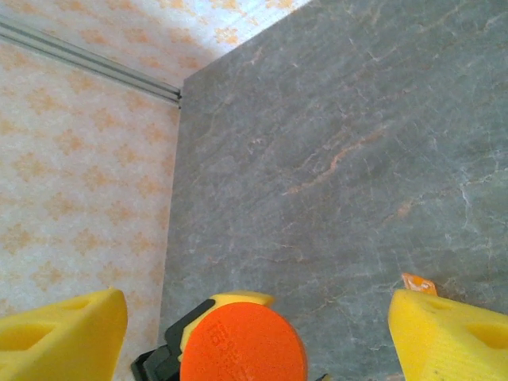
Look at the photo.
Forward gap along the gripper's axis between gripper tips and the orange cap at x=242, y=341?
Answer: Something like 1.6 cm.
